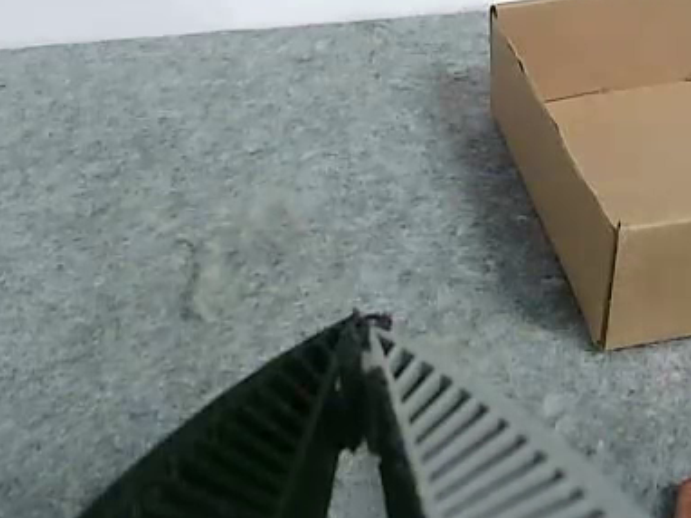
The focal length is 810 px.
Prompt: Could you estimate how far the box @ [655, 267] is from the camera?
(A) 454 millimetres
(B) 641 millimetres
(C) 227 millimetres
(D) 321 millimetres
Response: C

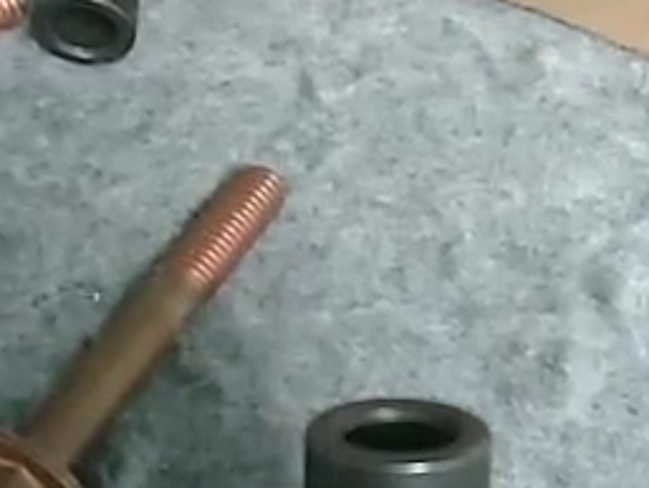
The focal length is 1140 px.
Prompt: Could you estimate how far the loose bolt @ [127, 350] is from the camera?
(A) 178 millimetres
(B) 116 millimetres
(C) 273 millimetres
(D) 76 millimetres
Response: A

